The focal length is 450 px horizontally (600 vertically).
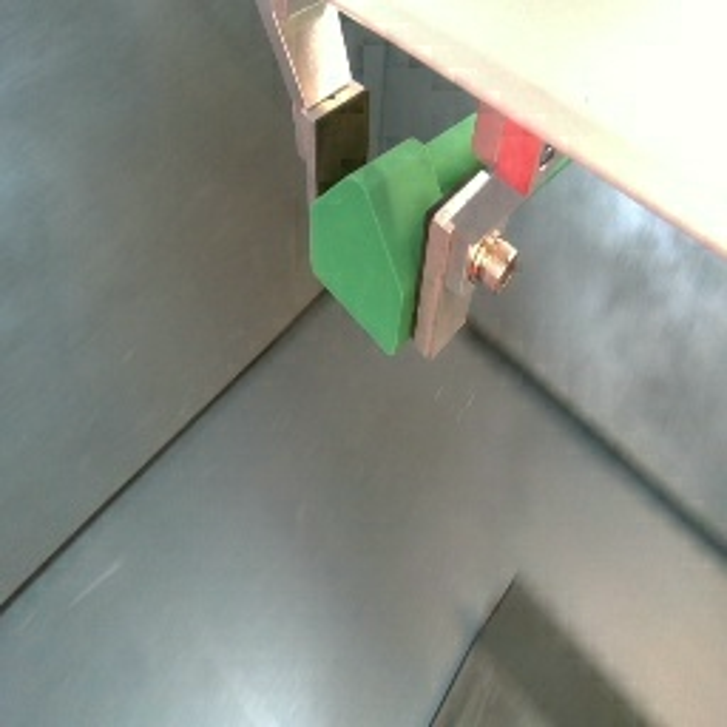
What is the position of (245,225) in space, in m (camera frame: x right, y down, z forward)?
(-0.079, -0.076, 0.320)

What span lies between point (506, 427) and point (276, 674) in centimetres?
19.8

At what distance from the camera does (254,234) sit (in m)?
0.324

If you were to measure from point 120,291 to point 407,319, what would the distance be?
0.216 metres

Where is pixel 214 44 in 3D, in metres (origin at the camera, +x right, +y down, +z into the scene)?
(-0.095, -0.164, 0.298)

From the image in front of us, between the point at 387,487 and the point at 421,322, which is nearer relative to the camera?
the point at 421,322

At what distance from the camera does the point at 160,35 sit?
0.279m

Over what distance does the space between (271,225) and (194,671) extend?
0.225 metres

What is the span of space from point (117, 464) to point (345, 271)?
0.702 feet

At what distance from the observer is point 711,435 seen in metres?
0.287

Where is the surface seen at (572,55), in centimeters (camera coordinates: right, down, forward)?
(3.2, -3.4, 6.4)

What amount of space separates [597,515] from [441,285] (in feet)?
0.803

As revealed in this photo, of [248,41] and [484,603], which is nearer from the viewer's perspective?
[484,603]

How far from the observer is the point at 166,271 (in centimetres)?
29.1

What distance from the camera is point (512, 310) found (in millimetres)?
340

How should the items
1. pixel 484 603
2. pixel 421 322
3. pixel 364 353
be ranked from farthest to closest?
pixel 364 353, pixel 484 603, pixel 421 322

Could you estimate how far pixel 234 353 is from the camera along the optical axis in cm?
32.1

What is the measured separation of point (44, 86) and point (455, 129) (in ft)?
0.774

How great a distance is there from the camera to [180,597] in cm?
26.4

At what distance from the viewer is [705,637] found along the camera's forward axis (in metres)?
0.269

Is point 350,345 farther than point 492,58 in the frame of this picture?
Yes

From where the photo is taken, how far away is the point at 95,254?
0.875 ft

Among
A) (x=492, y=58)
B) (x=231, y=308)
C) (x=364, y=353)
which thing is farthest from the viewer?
(x=364, y=353)
